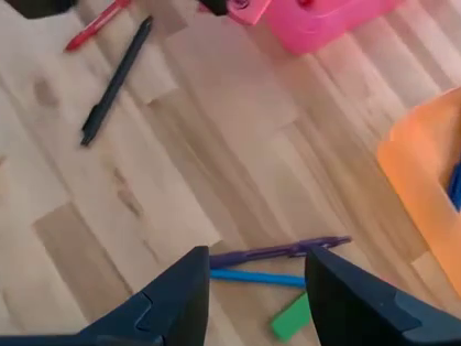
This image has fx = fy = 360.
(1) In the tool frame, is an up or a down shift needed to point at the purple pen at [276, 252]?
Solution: For pointing at the purple pen at [276, 252], the required vertical shift in gripper coordinates is down.
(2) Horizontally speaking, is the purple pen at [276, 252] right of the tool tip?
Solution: yes
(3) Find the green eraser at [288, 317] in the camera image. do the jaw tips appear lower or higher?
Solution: In the camera image, the jaw tips appear higher than the green eraser at [288, 317].
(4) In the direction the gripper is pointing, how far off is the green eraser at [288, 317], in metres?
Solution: The gripper's remaining advance to be level with the green eraser at [288, 317] is 0.154 m.
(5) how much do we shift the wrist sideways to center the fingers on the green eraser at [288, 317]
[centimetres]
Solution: Lining my fingers up with the green eraser at [288, 317] takes a sideways move of 4.0 cm to the right.
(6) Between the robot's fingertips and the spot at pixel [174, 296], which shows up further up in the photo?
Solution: In the photo, the robot's fingertips appear further up.
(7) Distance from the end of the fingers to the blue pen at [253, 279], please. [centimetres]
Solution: The straight-line distance between the gripper tips and the blue pen at [253, 279] is 20.5 cm.
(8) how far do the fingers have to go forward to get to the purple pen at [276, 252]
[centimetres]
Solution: Along the tool axis, the purple pen at [276, 252] sits beyond the tool tip by 18.4 cm.
